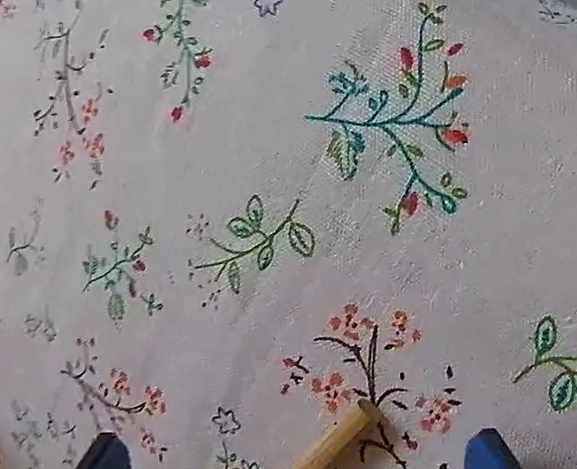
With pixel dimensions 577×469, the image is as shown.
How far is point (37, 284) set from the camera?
0.715ft

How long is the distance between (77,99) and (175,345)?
0.345 ft

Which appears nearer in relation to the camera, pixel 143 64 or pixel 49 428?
pixel 143 64

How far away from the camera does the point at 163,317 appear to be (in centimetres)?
17.6

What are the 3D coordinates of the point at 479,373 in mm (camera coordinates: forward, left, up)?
(120, -45, -32)

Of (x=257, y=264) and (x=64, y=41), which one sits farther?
(x=64, y=41)

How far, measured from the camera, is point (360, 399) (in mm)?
137

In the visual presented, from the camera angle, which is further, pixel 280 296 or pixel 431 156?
pixel 280 296

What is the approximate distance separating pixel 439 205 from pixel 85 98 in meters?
0.142

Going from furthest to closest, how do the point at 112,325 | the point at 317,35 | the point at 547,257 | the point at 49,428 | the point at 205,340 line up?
the point at 49,428 > the point at 112,325 > the point at 205,340 > the point at 317,35 > the point at 547,257

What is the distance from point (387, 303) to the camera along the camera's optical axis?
133 millimetres

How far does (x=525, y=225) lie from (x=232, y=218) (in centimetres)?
8.2

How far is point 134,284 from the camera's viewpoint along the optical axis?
0.599 ft

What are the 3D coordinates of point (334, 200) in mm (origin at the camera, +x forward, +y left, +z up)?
(141, -12, 9)

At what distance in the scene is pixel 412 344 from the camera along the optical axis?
13.0cm

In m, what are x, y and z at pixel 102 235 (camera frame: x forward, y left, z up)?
(0.191, 0.068, 0.001)

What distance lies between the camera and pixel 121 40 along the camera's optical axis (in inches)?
7.32

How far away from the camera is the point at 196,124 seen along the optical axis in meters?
0.166

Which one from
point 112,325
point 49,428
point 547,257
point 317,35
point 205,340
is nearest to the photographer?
point 547,257

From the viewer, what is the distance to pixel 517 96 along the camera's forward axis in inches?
4.52

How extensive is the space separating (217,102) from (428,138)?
6.7 centimetres

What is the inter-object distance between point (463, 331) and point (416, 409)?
2.4 cm

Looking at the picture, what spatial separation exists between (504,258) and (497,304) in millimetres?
11
